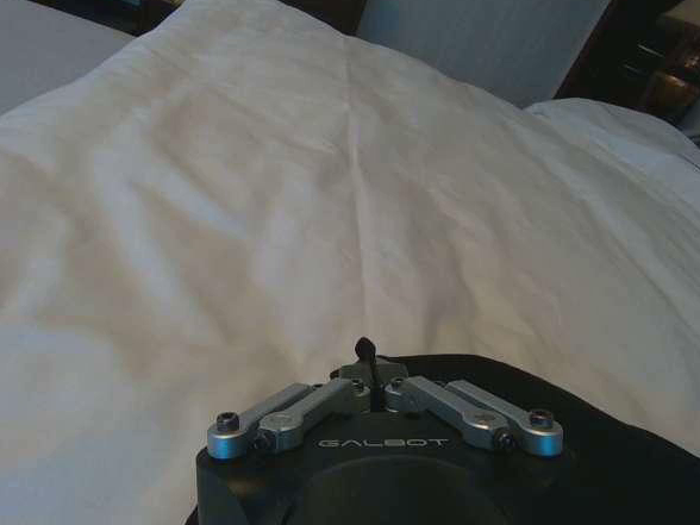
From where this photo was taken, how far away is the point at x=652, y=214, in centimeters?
75.8 centimeters.

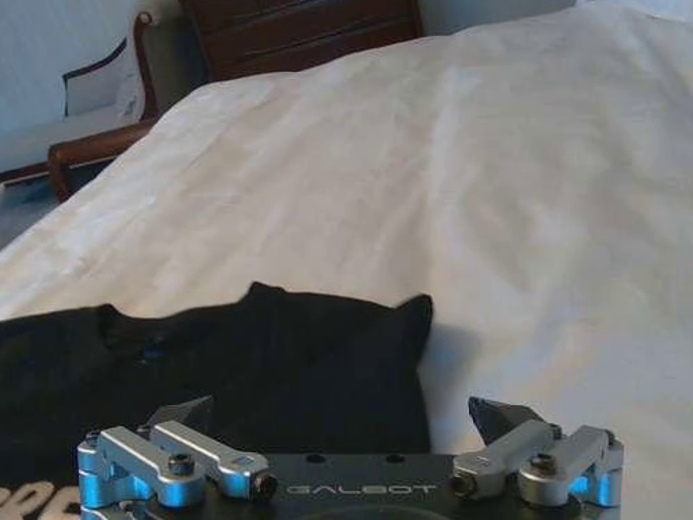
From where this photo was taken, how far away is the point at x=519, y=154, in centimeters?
57.0 centimeters.

